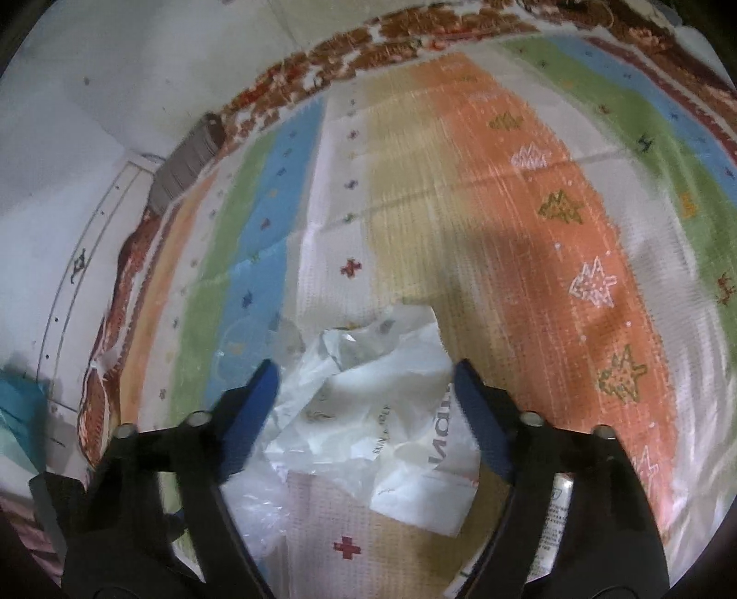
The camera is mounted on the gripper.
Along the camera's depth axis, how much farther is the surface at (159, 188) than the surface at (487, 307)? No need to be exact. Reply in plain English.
Looks like 596 millimetres.

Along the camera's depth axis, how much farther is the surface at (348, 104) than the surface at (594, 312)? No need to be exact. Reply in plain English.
Looks like 285 millimetres.

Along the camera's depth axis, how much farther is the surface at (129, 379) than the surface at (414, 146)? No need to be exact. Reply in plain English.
Looks like 122 millimetres.

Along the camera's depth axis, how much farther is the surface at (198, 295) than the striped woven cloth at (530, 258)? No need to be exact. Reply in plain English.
Looks like 201 millimetres.

